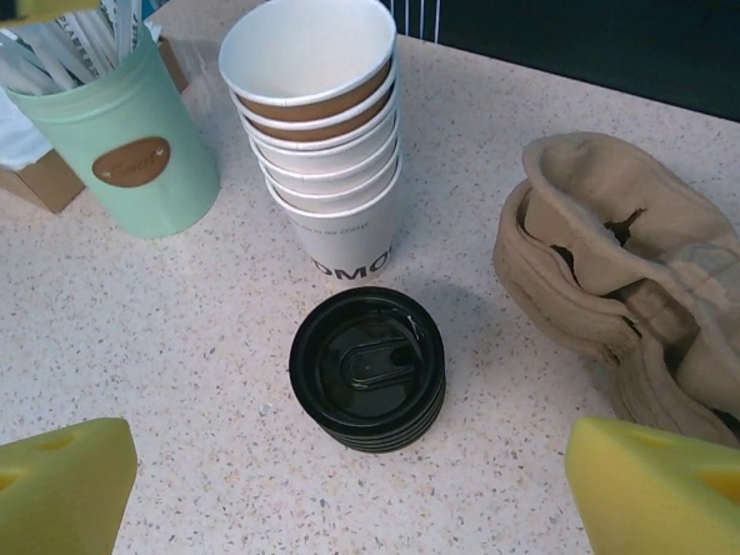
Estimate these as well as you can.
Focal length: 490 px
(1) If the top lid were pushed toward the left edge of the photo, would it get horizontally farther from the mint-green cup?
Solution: no
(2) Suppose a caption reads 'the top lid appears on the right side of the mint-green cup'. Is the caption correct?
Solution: yes
